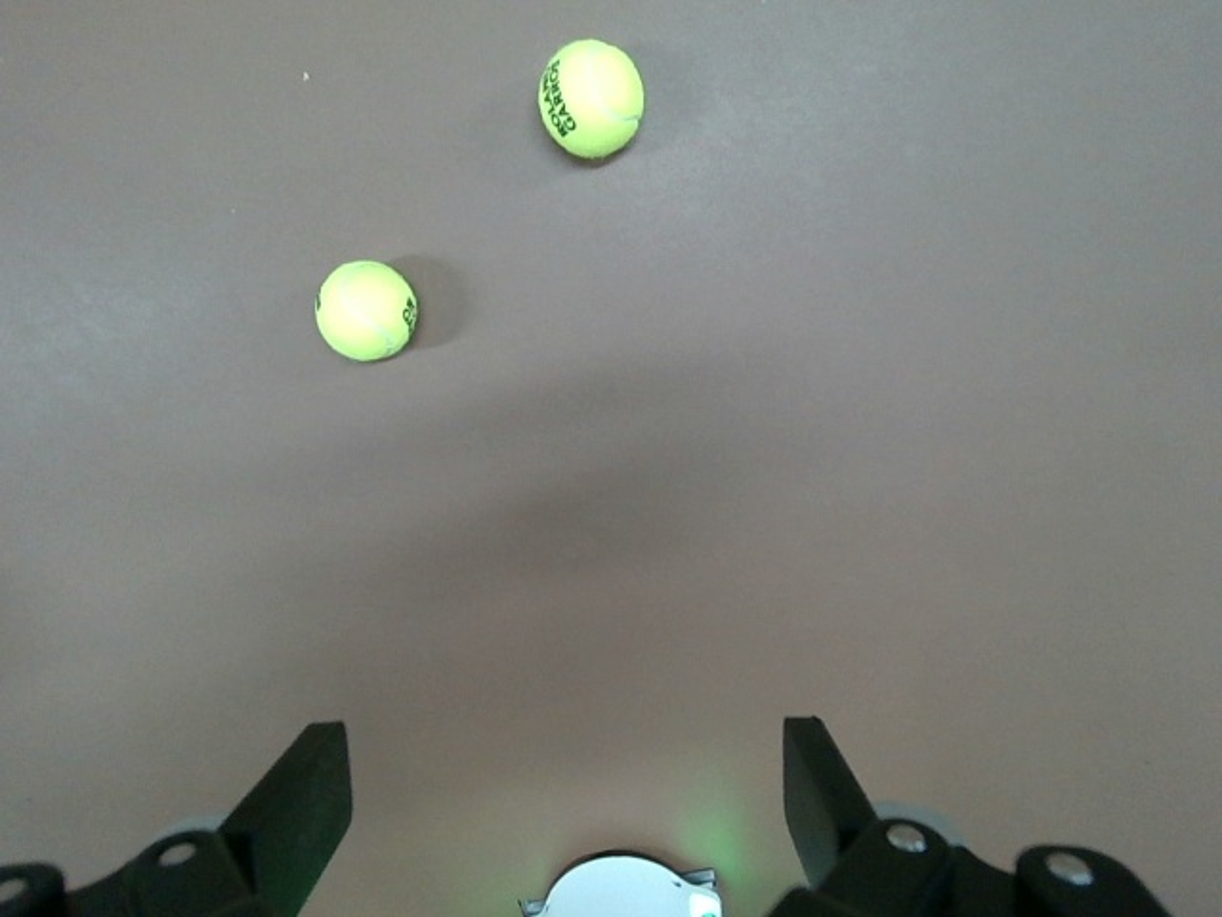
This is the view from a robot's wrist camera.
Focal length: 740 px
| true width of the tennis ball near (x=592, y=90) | 0.065 m |
